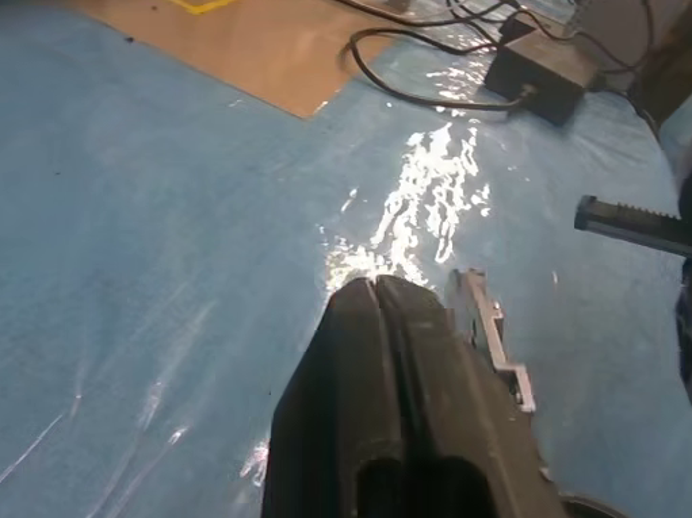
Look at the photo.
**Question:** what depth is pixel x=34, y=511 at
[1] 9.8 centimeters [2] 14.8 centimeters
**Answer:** 2

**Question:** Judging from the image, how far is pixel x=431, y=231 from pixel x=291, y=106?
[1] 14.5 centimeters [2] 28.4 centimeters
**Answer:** 1

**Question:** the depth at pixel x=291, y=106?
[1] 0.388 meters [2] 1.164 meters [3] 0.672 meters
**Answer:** 1

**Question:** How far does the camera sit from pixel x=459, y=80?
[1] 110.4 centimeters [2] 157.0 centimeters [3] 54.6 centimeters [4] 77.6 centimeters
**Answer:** 3

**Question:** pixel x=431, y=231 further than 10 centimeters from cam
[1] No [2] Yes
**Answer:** 2

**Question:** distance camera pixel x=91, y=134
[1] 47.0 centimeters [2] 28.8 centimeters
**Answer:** 2

